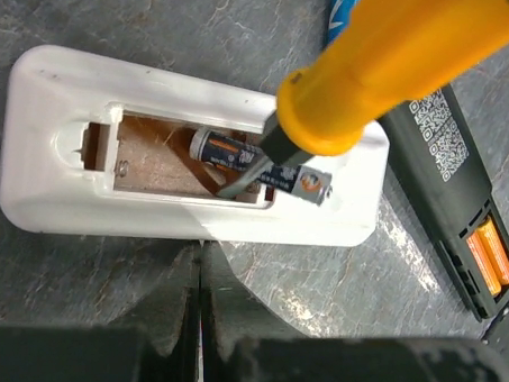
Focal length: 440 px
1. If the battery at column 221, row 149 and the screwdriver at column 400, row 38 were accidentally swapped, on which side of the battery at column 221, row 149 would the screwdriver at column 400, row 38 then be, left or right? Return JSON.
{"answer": "left"}
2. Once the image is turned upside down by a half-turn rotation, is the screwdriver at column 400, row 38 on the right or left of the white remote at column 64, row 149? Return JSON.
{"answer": "left"}
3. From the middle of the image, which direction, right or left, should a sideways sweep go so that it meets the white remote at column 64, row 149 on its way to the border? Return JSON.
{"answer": "left"}
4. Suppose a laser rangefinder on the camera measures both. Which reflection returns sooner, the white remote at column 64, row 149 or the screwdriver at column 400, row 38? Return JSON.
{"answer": "the screwdriver"}
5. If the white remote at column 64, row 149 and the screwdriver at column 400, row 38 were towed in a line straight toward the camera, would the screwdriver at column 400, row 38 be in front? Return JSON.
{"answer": "yes"}
